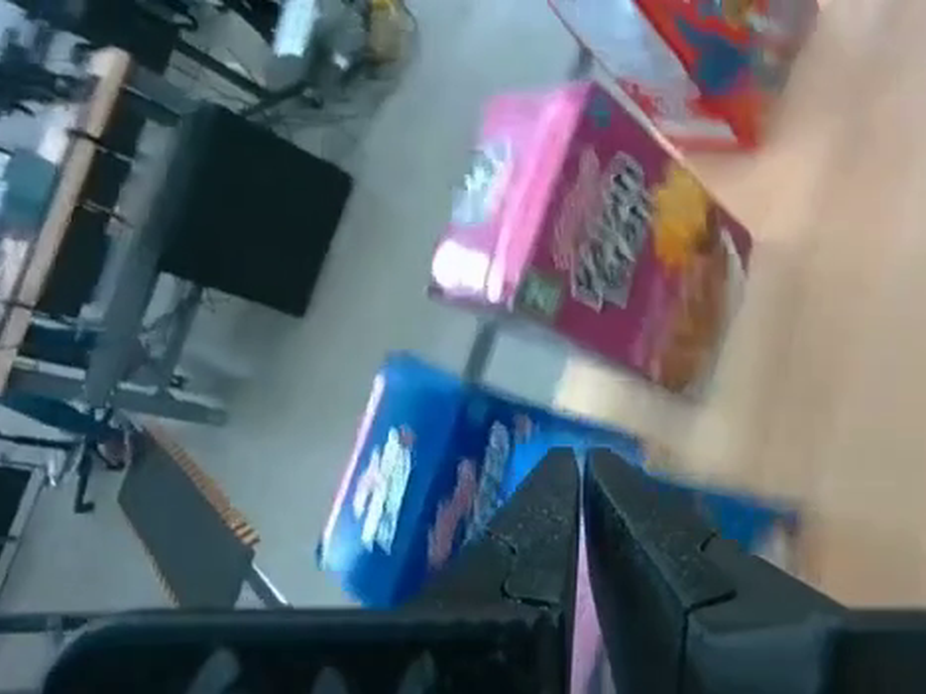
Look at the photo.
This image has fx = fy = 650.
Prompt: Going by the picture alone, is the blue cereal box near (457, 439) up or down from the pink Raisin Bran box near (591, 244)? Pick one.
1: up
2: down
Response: 2

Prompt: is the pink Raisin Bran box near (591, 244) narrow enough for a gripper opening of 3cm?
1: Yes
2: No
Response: 2

